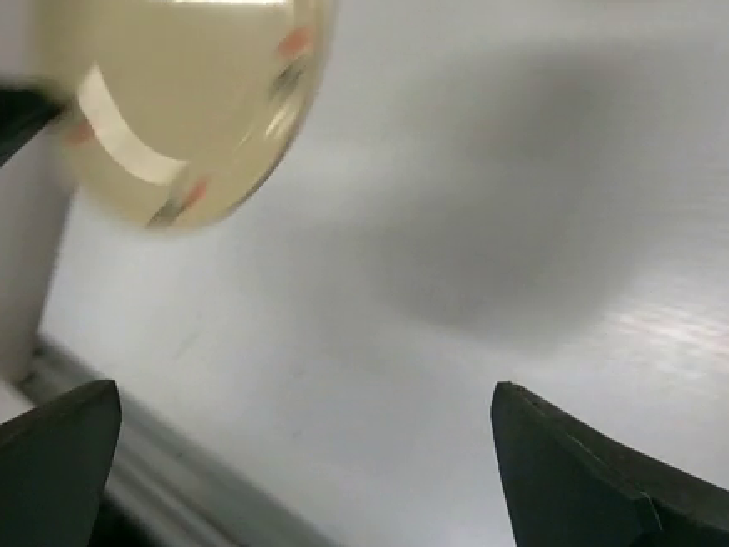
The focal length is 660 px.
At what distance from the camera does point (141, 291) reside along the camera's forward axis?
1.825ft

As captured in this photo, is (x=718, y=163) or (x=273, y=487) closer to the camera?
(x=718, y=163)

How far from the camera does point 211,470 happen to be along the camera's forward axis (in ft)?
1.50

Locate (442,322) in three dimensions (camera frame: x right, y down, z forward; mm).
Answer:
(41, 26, 356)

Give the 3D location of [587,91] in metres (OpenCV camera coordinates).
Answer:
(0.108, -0.088, 0.329)

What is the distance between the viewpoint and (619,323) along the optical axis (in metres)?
0.30

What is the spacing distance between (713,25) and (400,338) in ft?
0.68

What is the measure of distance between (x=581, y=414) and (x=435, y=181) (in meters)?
0.15

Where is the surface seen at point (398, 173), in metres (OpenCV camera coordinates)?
(0.020, -0.059, 0.396)

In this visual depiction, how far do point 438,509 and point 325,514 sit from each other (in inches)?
3.20

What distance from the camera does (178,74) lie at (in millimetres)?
258

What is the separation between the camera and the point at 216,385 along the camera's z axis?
1.535ft

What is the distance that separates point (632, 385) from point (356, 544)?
177 millimetres

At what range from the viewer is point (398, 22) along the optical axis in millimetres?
420

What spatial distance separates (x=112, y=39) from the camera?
0.27 meters

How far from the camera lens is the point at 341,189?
42.3 cm

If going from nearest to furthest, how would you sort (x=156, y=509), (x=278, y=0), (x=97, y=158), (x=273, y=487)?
(x=278, y=0) → (x=97, y=158) → (x=273, y=487) → (x=156, y=509)

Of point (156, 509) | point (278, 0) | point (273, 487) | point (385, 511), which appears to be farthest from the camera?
point (156, 509)

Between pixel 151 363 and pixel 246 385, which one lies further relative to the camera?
pixel 151 363

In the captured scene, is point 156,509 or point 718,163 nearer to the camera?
point 718,163

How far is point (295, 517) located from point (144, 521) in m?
0.16

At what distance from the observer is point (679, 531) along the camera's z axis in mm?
71

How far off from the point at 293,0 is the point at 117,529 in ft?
1.45
